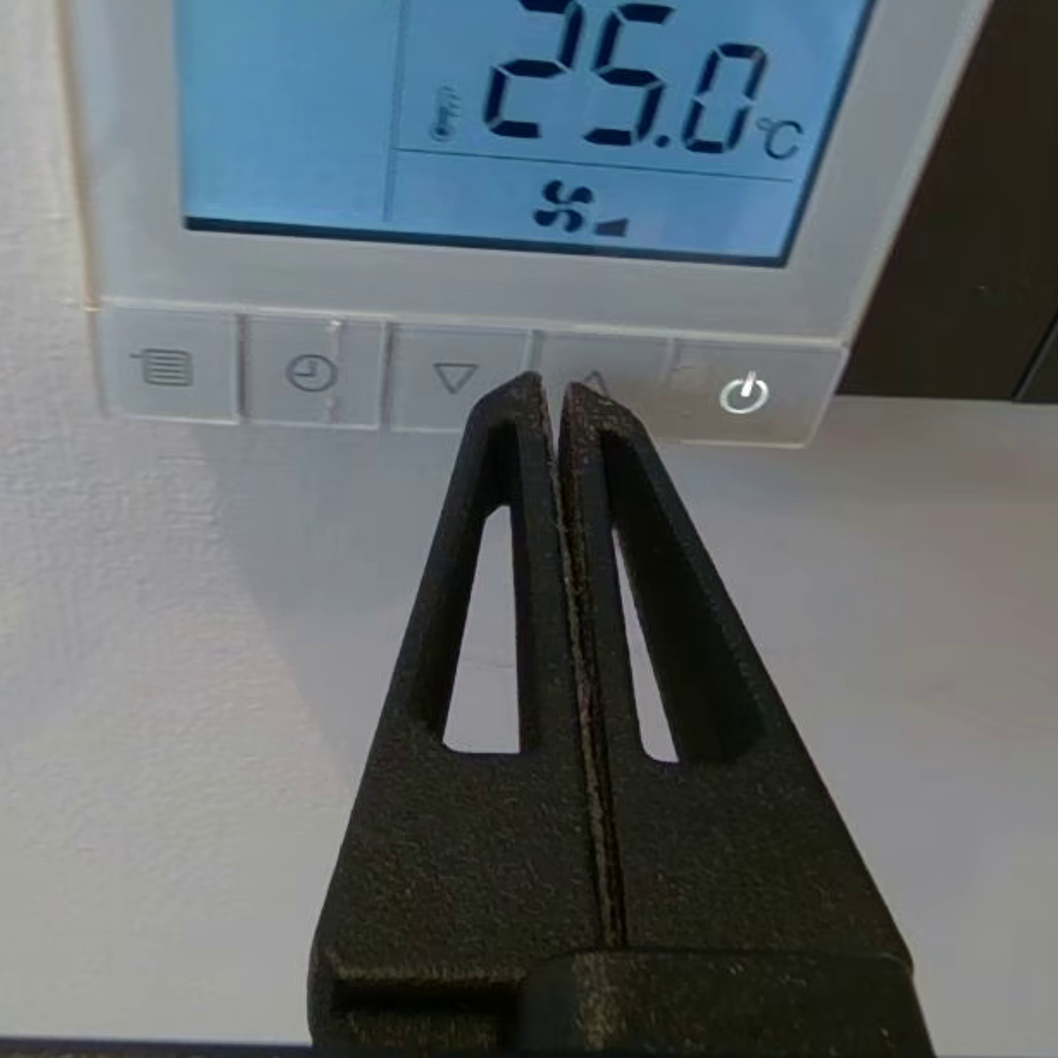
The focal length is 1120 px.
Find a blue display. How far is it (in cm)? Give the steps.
Location: (524, 9)
Endpoints: (178, 40), (857, 40)
Size in pixels = 857 − 178 = 679 px
Physical size ≈ 6.1 cm
Distance = focal length × physical size ÷ size in pixels = 1120 × 6.1 ÷ 679 = 10.1 cm
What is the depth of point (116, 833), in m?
0.198
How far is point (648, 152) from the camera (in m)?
0.107
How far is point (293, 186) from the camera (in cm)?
10.7
